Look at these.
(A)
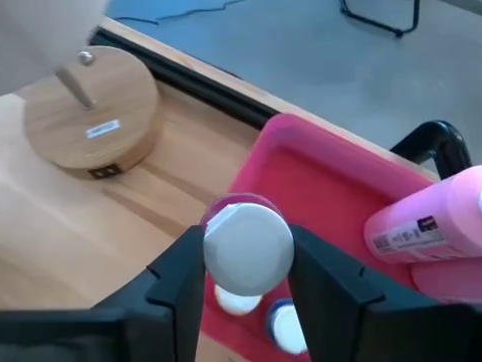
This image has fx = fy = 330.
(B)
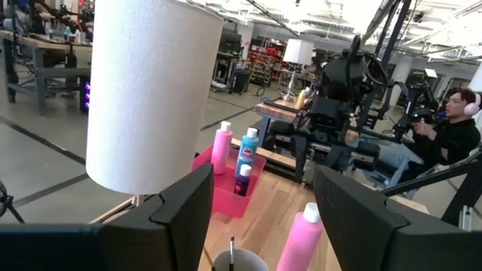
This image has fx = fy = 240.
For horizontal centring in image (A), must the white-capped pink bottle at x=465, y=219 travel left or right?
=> left
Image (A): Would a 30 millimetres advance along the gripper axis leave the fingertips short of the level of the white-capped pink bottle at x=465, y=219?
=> yes
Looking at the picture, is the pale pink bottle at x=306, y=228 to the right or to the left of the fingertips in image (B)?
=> right
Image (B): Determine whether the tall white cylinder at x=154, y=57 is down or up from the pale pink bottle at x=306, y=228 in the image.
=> up
